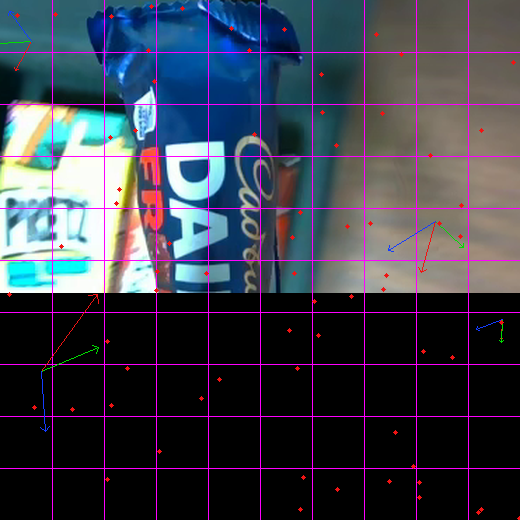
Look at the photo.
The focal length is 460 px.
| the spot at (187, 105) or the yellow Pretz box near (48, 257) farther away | yellow Pretz box near (48, 257) |
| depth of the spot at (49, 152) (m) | 0.233 |
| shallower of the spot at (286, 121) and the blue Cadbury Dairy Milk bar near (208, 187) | blue Cadbury Dairy Milk bar near (208, 187) |
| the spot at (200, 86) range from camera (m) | 0.077 |
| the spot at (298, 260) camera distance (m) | 0.243 |
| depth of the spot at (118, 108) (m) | 0.259 |
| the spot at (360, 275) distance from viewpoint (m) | 0.239 |
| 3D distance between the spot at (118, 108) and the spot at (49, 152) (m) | 0.047 |
